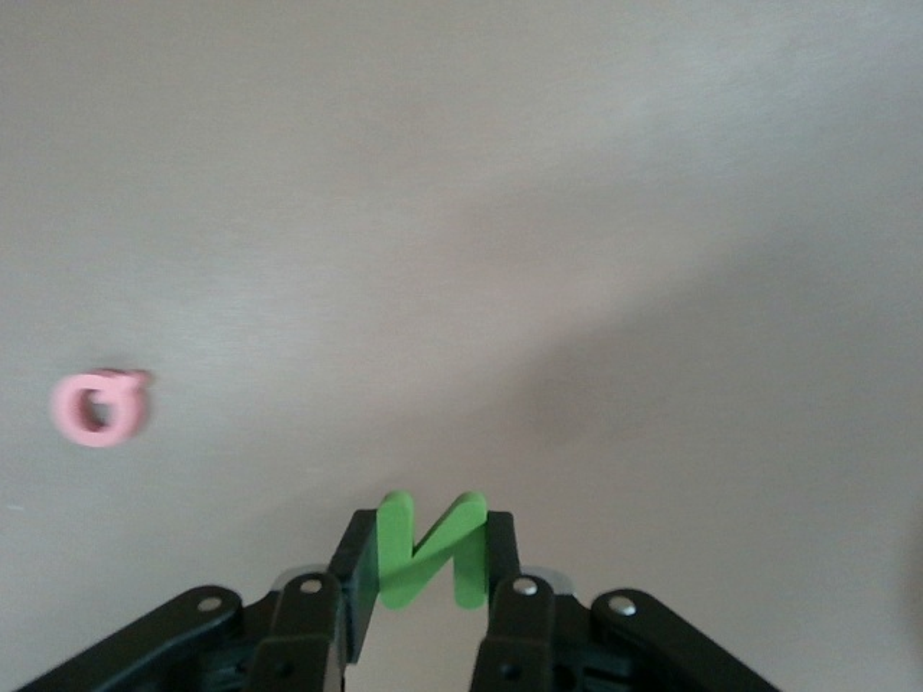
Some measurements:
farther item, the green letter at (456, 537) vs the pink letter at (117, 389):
pink letter
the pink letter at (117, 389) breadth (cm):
3.7
